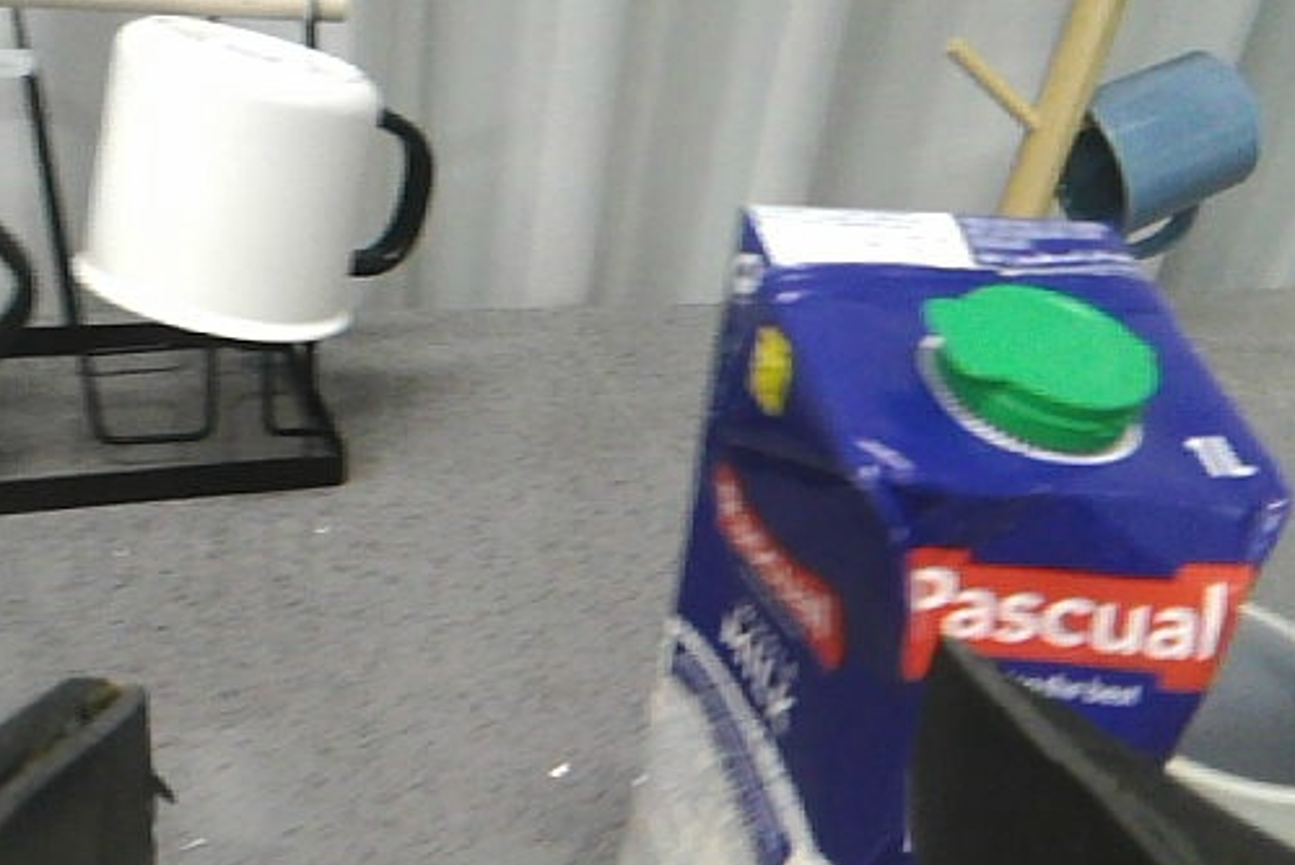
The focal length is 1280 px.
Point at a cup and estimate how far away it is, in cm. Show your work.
Position in the image: (234, 131)
Opposite edges: (224, 337), (288, 42)
Span in pixels = √((288 - 224)² + (337 - 42)²) = 302 px
True span ≈ 9.7 cm
Depth = focal length · true span / span in pixels = 1280 · 9.7 / 302 = 41.1 cm
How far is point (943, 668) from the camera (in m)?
0.11
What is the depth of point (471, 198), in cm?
65.0
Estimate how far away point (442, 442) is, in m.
0.55
